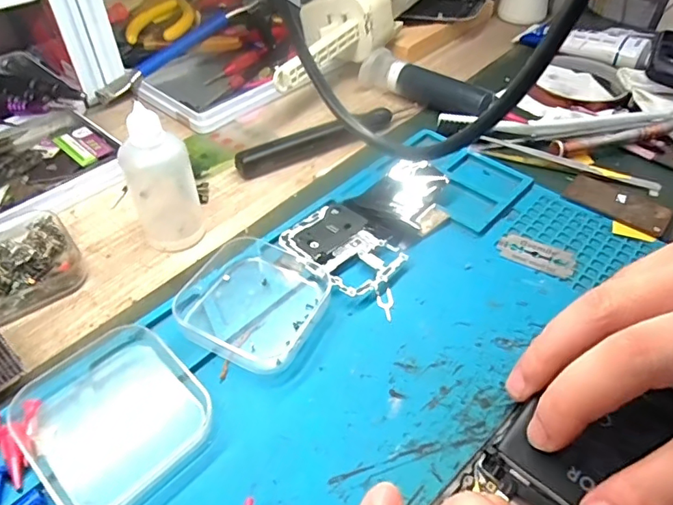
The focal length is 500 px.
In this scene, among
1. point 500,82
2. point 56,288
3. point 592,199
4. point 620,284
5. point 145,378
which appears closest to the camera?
point 620,284

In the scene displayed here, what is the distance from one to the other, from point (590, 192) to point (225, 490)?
27.3 cm

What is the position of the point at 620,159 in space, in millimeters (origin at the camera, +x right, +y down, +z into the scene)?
(197, -64, 348)

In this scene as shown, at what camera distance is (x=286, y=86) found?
351 millimetres

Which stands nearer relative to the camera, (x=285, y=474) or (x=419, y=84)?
(x=285, y=474)

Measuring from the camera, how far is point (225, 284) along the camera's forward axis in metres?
0.260

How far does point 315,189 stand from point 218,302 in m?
0.106

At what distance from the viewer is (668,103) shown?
1.232 feet

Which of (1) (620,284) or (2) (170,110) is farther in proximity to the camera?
(2) (170,110)

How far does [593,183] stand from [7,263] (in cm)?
34.7

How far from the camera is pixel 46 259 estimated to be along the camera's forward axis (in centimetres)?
26.6

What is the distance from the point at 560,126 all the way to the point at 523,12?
0.717ft

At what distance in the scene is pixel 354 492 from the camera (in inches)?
7.63

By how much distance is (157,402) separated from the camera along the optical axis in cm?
21.6

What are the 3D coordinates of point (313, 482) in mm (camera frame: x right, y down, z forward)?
(-9, 90, 196)

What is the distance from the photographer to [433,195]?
0.997 ft

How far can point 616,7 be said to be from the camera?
987mm

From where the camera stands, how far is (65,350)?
0.789ft

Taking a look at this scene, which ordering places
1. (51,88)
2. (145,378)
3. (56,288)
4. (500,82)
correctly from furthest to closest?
(500,82)
(51,88)
(56,288)
(145,378)

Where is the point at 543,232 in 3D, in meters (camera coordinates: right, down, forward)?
(0.123, -0.012, 0.298)

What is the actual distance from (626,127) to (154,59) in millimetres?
380

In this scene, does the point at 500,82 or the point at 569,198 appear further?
the point at 500,82

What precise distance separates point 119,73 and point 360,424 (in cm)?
33.2
